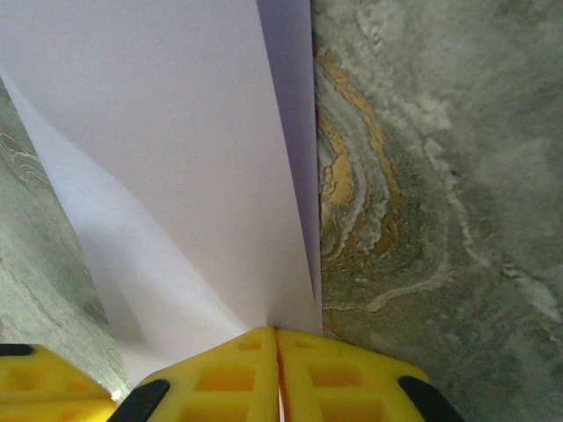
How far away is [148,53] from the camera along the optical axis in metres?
0.07

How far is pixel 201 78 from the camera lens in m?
0.07

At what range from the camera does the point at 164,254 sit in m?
0.10

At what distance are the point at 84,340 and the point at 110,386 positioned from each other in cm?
3.1

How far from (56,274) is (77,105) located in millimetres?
99

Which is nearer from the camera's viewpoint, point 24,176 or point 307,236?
point 307,236

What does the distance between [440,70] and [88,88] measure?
0.274 feet

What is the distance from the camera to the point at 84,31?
80 millimetres

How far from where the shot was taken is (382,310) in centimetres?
7.0

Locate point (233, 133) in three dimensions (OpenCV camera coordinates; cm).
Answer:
(-1.0, -1.6, 7.0)

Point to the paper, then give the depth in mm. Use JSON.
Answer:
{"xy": [177, 158], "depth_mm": 82}

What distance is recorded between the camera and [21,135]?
0.390ft

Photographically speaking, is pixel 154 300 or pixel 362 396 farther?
pixel 154 300

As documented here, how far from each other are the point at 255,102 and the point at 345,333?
54mm

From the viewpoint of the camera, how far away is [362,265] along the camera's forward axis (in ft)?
0.22

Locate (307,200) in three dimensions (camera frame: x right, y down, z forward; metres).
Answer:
(0.005, -0.002, 0.068)

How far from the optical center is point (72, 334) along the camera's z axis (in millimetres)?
183

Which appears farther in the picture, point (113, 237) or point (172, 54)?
point (113, 237)
